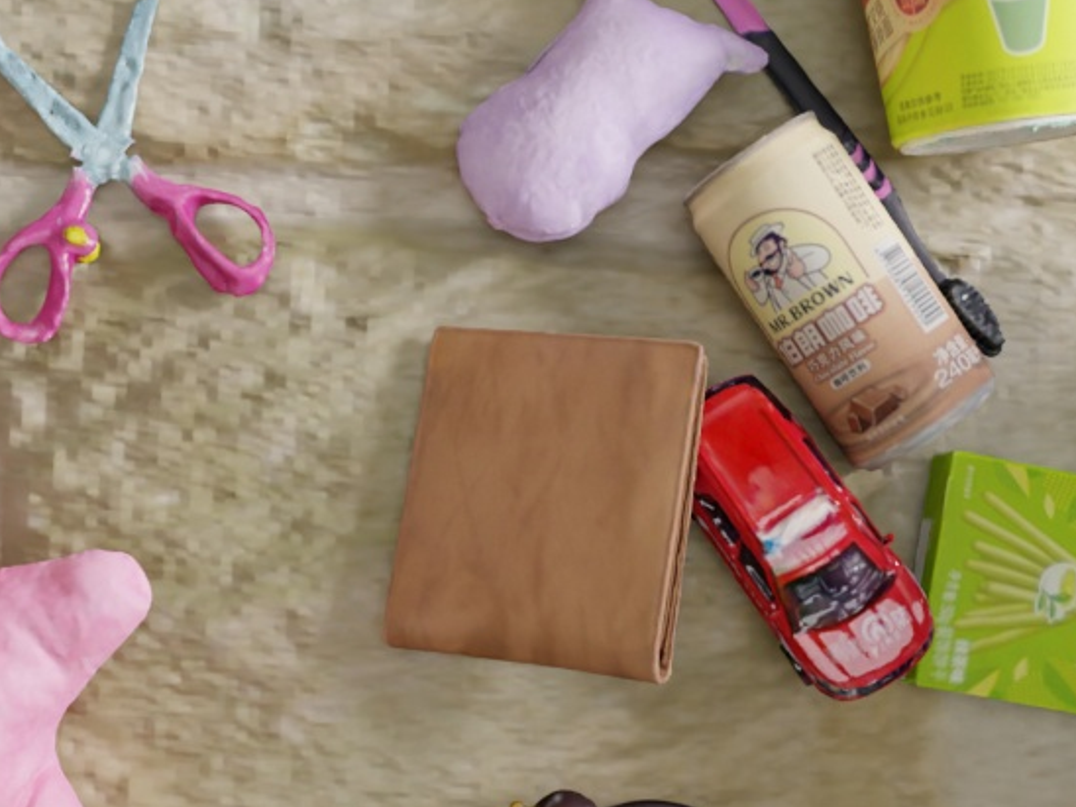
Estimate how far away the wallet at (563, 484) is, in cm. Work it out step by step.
Edges: (570, 334), (527, 664)
True size ≈ 11.3 cm
Size in pixels = √((570 - 527)² + (664 - 334)²) = 333 px
Focal length ≈ 1800 px
Distance from the camera = focal length · true size / size in pixels = 1800 · 11.3 / 333 = 61.1 cm
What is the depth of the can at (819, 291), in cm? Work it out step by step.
Edges: (744, 148), (937, 436)
True size ≈ 12.0 cm
Size in pixels = √((937 - 744)² + (436 - 148)²) = 347 px
Distance from the camera = focal length · true size / size in pixels = 1800 · 12.0 / 347 = 62.2 cm
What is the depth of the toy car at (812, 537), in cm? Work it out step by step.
Edges: (705, 395), (897, 679)
True size ≈ 11.8 cm
Size in pixels = √((897 - 705)² + (679 - 395)²) = 343 px
Distance from the camera = focal length · true size / size in pixels = 1800 · 11.8 / 343 = 61.9 cm
